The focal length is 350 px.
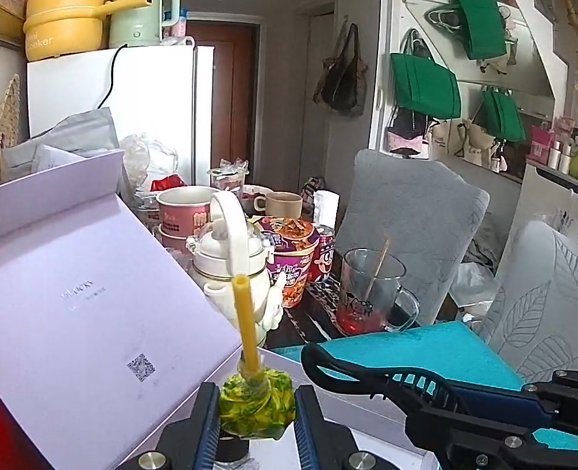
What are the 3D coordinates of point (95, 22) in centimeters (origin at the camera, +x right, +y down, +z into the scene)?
(-47.3, -59.1, 70.3)

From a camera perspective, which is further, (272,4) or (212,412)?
(272,4)

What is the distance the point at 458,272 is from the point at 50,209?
185.7 centimetres

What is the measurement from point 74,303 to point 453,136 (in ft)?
7.875

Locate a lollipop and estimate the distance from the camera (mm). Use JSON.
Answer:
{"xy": [258, 408], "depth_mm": 96}

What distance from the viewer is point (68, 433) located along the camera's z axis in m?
0.182

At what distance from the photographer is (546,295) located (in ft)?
1.572

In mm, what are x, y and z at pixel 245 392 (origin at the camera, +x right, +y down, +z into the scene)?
(-13, 47, 98)

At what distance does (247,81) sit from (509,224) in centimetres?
304.1

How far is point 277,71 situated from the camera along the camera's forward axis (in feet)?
10.994

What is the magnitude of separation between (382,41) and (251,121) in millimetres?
2316

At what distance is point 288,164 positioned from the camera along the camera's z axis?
3.414m

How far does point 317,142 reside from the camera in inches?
111.41

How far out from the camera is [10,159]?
16.42 inches

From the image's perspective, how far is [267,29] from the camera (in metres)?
3.383

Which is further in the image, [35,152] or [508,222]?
[508,222]

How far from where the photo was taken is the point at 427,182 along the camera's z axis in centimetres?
84.5

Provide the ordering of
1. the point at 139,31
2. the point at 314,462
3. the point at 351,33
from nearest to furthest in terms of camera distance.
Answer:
1. the point at 314,462
2. the point at 139,31
3. the point at 351,33
